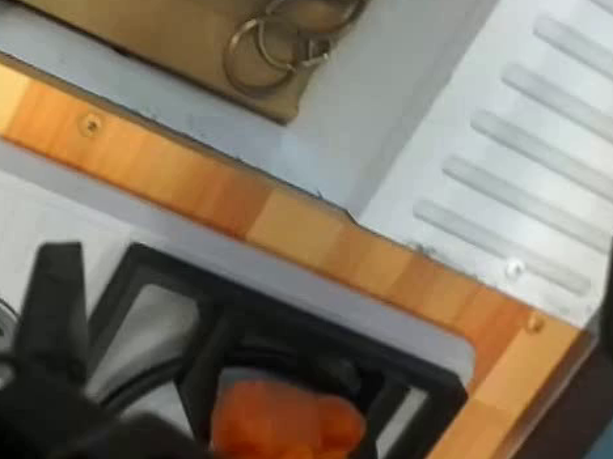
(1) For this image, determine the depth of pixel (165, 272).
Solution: 30.1 centimeters
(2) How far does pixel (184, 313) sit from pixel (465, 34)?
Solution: 13.2 centimeters
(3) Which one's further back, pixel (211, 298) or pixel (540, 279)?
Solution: Pixel (540, 279)
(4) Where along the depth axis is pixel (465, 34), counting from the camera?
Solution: 32.6 centimeters
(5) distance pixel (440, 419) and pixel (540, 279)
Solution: 6.5 centimeters
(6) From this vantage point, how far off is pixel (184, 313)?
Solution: 30.9 centimeters
